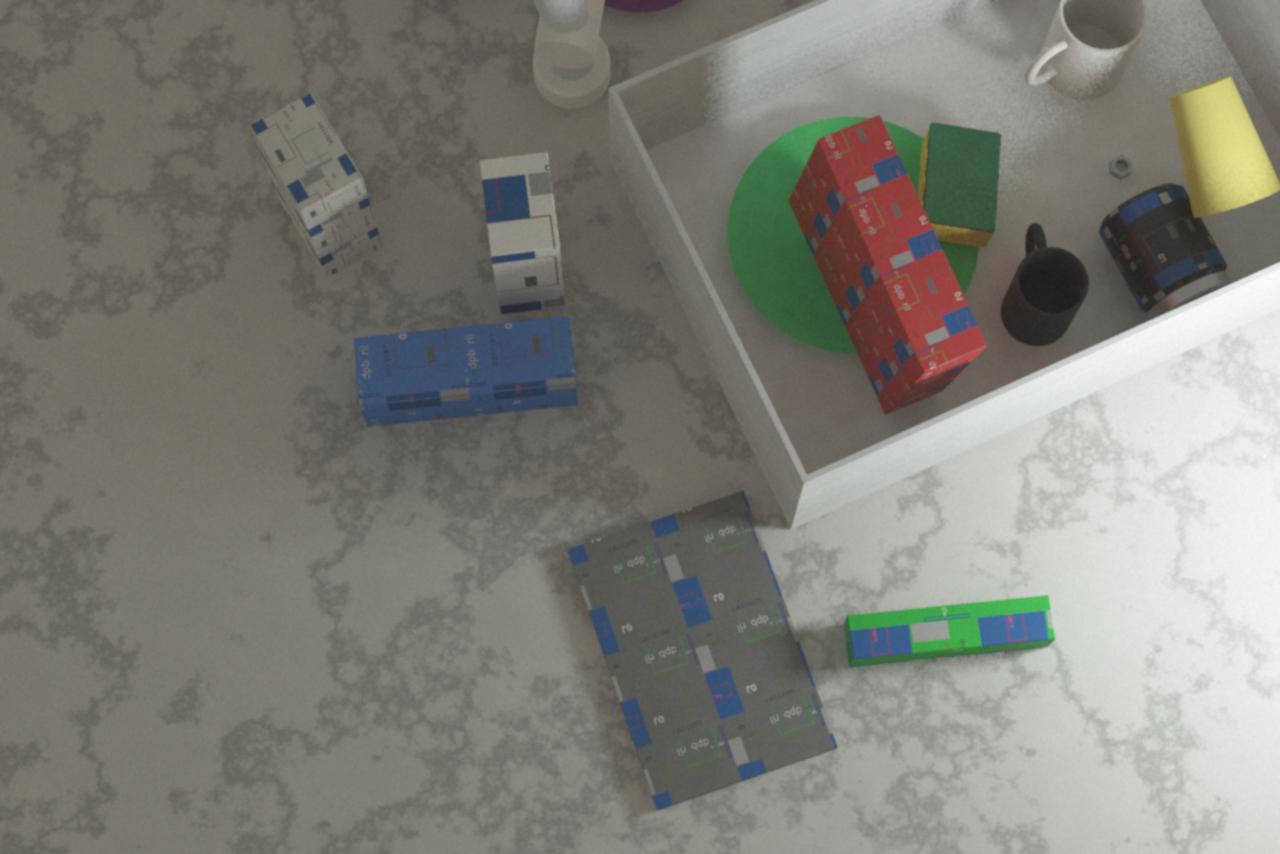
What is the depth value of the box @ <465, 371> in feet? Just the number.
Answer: 7.0
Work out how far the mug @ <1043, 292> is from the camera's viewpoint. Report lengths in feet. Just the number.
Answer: 7.3
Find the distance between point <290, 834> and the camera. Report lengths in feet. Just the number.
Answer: 6.8
